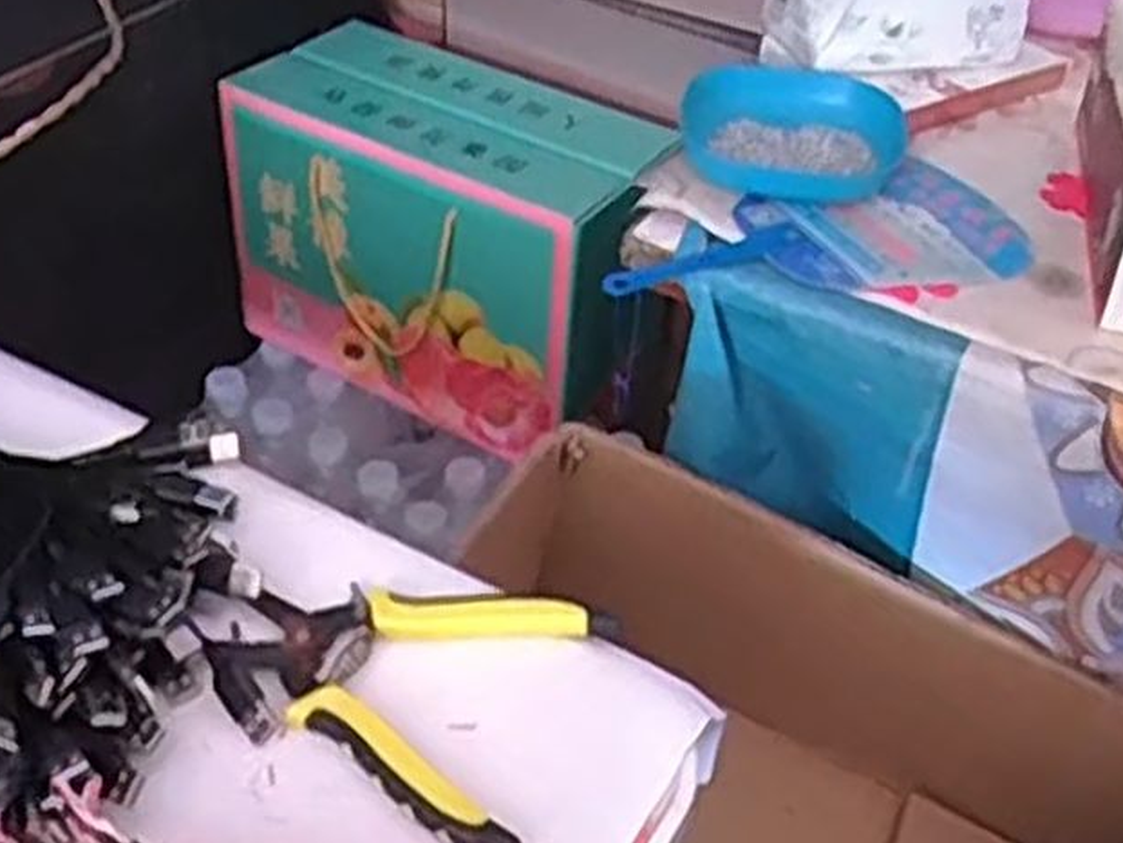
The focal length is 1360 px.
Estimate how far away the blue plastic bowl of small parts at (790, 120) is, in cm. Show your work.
Edge pixels: (678, 122), (907, 147)
True span ≈ 14.4 cm
Span in the image = √((907 − 678)² + (147 − 122)²) = 230 px
Distance from the camera = focal length × true span ÷ span in the image = 1360 × 14.4 ÷ 230 = 85.1 cm
